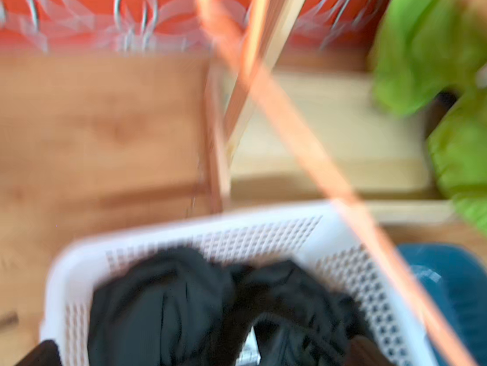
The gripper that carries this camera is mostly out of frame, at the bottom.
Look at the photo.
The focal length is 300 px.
Horizontally speaking, is the white basket @ <67, 279> right of the tool tip? Answer yes or no.
No.
Does the TCP fall short of the white basket @ <67, 279> after 30 cm along its heading? Answer yes or no.
No.
